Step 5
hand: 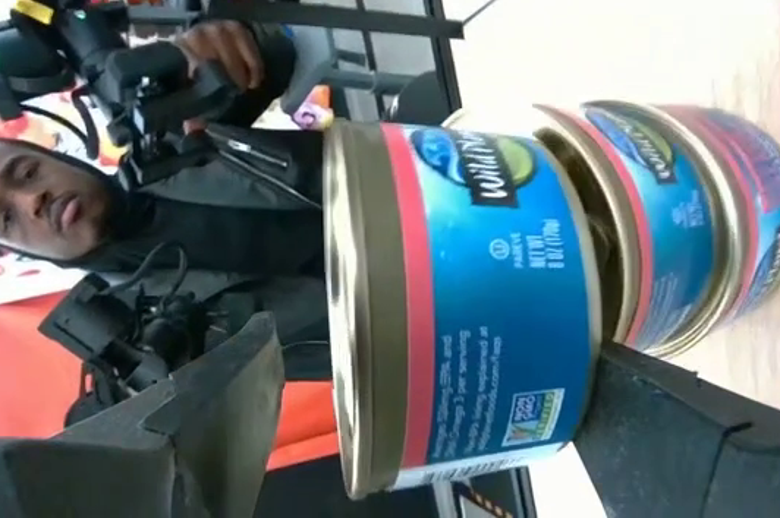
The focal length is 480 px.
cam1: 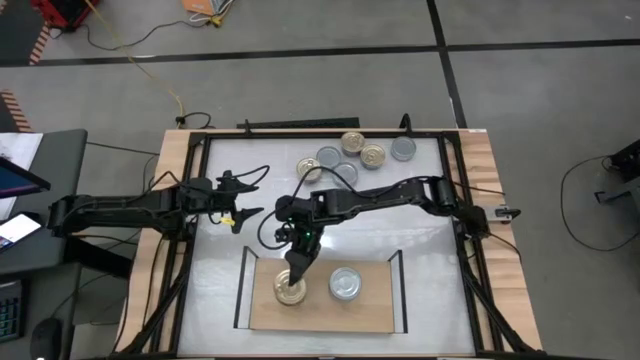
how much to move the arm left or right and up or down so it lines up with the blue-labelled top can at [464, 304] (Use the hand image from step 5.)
Right by 0.2 inches, then up by 0.8 inches.

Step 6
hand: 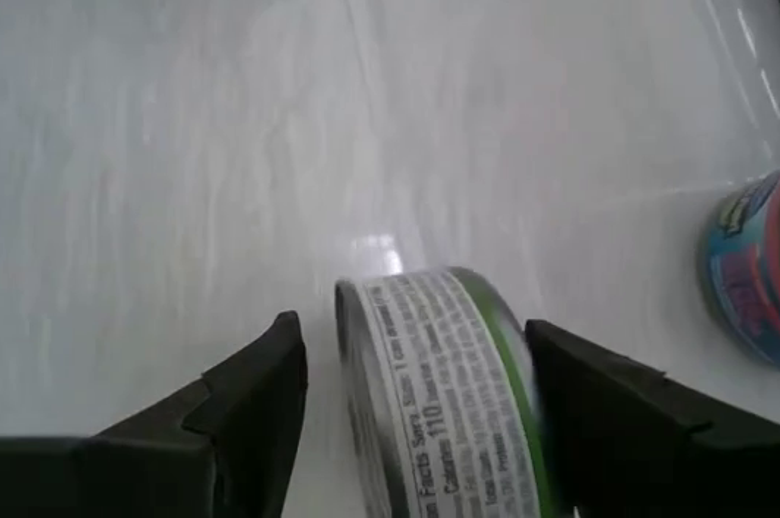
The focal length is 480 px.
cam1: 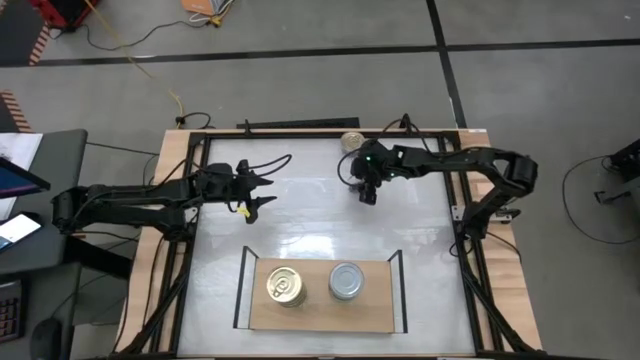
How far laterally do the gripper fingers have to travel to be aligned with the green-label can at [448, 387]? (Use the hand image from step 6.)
Right by 0.1 inches.

